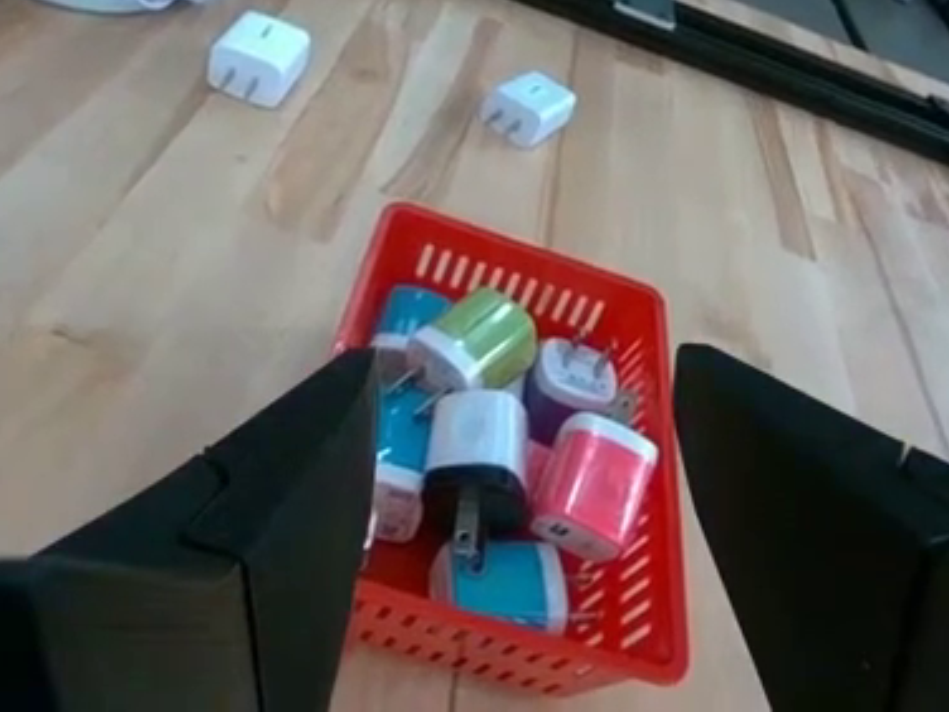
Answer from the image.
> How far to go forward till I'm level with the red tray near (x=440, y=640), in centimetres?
That'd be 7.5 cm.
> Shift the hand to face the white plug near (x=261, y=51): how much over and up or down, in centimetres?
11.7 cm to the left and 0.3 cm up in the tool frame.
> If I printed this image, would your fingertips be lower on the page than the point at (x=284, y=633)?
No.
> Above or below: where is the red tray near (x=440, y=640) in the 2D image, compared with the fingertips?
The red tray near (x=440, y=640) appears below the fingertips in the 2D image.
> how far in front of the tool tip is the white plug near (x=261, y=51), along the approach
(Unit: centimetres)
Roughly 33.1 cm ahead of the tips.
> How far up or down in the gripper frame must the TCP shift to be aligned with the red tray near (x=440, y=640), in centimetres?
12.2 cm down in the tool frame.
